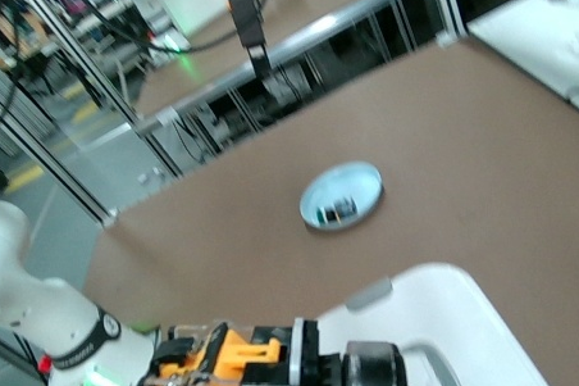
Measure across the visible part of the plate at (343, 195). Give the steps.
Real span ≈ 18.3 cm
Edges: (303, 216), (381, 177)
Apparent span = √((381 − 303)² + (216 − 177)²) = 87 px
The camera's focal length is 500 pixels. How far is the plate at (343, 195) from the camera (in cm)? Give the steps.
Depth = focal length × real span ÷ apparent span = 500 × 18.3 ÷ 87 = 105.2 cm
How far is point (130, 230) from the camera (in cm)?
138.4
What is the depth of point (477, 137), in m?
1.016
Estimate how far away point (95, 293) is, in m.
1.228
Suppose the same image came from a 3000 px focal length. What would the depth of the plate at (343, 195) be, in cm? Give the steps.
Depth = focal length × real span ÷ apparent span = 3000 × 18.3 ÷ 87 = 631.0 cm
